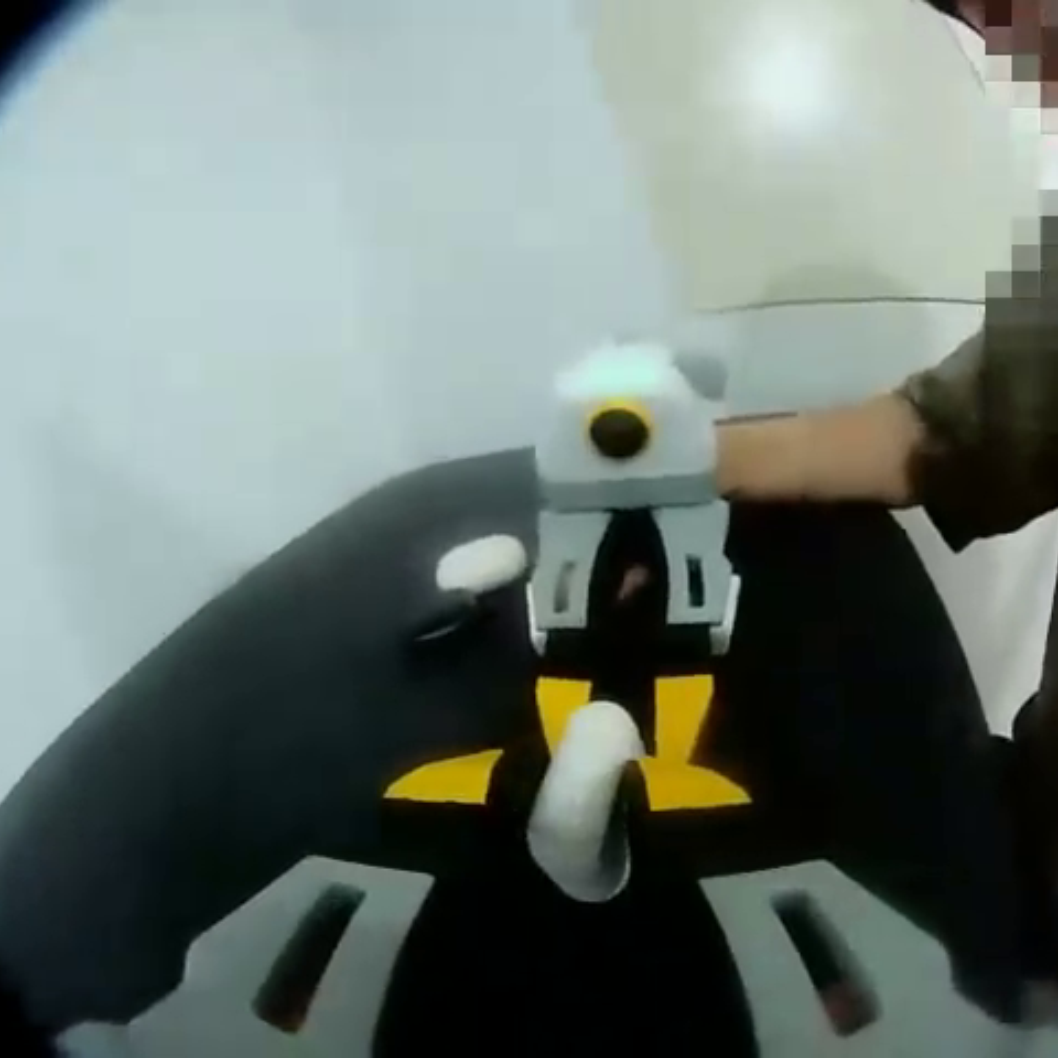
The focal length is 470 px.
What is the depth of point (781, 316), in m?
0.515
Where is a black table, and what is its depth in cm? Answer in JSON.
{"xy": [245, 728], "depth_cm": 22.4}
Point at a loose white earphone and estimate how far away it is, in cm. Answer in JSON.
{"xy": [483, 565], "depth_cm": 30.4}
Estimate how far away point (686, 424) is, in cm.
18.6
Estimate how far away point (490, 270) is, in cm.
61.0
